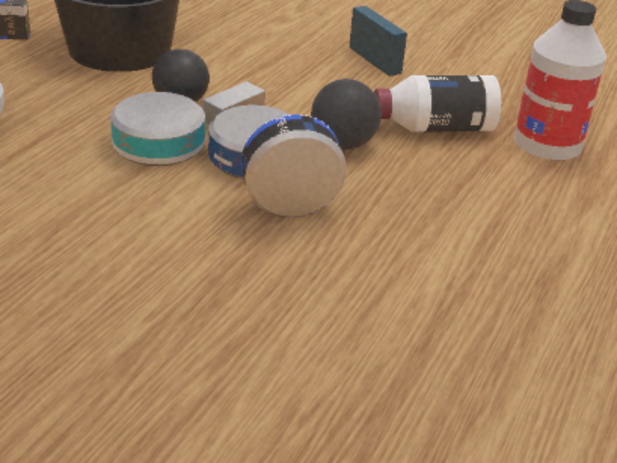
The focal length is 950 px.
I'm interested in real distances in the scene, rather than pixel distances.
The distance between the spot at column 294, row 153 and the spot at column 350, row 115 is 11.6 cm.
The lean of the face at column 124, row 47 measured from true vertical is 10°.
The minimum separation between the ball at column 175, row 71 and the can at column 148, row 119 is 1.4 cm.
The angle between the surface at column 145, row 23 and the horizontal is 81°.
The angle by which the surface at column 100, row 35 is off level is 80°.
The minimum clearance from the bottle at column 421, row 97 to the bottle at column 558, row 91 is 2.1 cm.
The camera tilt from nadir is 54°.
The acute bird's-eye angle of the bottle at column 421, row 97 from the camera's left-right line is 8°.
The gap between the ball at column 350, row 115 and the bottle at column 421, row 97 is 0.6 cm.
